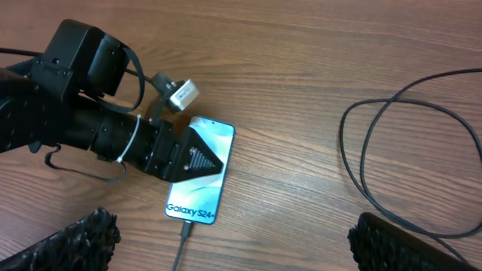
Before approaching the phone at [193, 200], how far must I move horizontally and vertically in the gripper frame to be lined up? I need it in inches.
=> left: 2.7 / down: 6.7
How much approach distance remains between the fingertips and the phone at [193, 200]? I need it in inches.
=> 8.6
